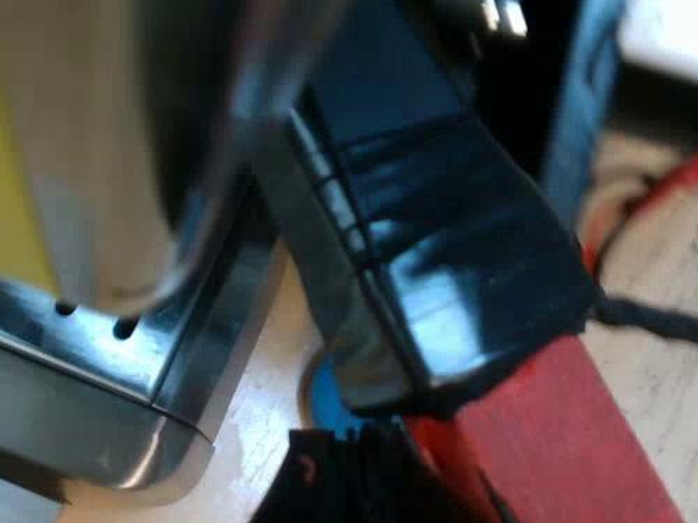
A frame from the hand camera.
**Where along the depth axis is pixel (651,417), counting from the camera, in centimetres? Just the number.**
32.7

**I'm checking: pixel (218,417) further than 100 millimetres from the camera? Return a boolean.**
true

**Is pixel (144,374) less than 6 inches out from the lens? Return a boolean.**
false

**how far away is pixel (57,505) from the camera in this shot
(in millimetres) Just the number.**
210

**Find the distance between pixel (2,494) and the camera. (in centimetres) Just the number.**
20.7

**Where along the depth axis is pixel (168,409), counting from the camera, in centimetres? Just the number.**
22.0

